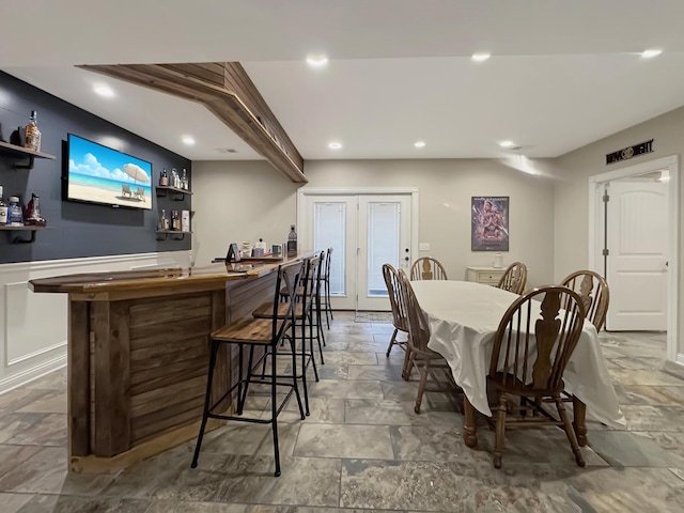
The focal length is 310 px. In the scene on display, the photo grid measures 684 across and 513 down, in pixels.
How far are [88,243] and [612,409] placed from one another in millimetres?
4464

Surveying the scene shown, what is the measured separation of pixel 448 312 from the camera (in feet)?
6.81

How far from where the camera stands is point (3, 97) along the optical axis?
7.65 ft

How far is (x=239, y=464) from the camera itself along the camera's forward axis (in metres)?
1.66

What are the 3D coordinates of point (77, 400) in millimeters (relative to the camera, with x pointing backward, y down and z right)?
(-1565, 731, -1346)

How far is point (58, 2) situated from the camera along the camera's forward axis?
1.29 m

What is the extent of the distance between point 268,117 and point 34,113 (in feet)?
6.14

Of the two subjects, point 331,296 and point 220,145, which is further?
point 331,296

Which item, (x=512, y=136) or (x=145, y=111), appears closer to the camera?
(x=145, y=111)

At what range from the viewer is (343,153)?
4641 millimetres

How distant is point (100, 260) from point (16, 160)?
3.88 ft

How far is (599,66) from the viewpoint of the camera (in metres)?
2.31

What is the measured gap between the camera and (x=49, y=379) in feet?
8.59

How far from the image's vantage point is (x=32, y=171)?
2.58 m

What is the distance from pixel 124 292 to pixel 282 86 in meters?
2.04

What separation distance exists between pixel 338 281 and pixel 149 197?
2956mm

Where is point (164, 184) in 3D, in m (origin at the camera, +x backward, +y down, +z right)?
(-4.22, -0.99, -2.44)

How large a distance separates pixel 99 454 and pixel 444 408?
2.07 metres

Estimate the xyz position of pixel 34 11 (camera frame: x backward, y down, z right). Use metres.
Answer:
(-1.34, -1.07, -1.34)

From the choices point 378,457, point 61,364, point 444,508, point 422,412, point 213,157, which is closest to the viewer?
point 444,508

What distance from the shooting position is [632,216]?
400 cm

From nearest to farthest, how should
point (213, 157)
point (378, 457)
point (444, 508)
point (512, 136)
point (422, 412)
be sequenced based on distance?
point (444, 508), point (378, 457), point (422, 412), point (512, 136), point (213, 157)

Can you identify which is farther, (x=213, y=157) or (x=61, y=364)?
(x=213, y=157)
